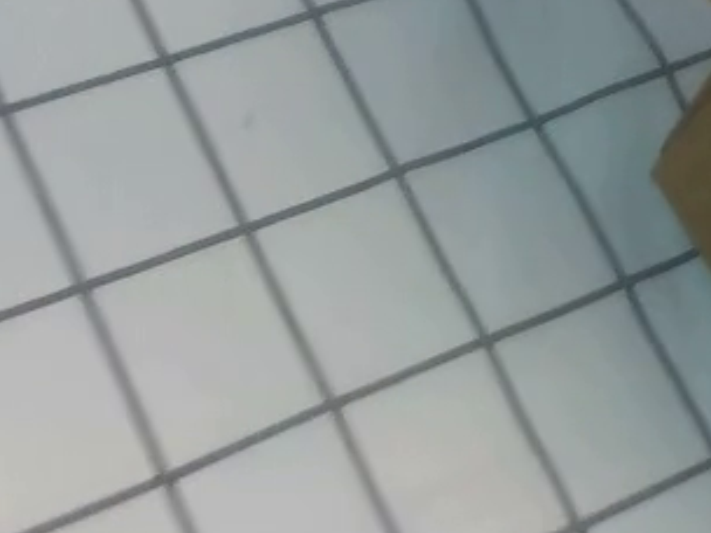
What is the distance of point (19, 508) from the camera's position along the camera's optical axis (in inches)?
12.30

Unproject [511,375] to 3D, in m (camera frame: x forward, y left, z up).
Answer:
(0.341, -0.038, -0.026)

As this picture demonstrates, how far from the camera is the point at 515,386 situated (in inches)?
13.38

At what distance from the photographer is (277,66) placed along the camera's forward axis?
373mm

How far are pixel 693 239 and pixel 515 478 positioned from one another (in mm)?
78

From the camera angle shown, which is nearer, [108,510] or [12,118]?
[108,510]

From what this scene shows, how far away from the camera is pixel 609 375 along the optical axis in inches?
13.57

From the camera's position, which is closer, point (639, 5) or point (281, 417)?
point (281, 417)

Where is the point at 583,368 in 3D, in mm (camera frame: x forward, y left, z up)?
(344, -56, -25)

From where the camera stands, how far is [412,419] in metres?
0.333

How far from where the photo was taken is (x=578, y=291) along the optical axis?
13.95 inches

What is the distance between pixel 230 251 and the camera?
1.140 feet

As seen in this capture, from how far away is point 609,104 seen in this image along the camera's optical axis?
38.1 cm

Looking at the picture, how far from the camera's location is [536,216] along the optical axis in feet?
1.190

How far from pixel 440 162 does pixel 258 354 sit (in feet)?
0.237

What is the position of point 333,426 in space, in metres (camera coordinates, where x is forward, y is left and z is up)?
(0.330, 0.005, -0.038)

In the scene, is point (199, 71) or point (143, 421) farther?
point (199, 71)

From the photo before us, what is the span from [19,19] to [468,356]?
142 mm

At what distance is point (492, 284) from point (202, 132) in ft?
0.270

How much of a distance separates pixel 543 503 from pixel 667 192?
86mm
